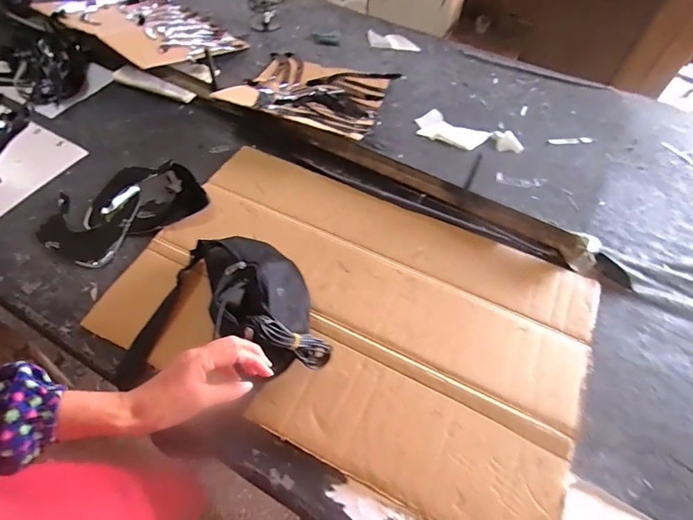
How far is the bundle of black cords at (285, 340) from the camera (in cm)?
55.6
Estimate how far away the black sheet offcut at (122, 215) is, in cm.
79.5
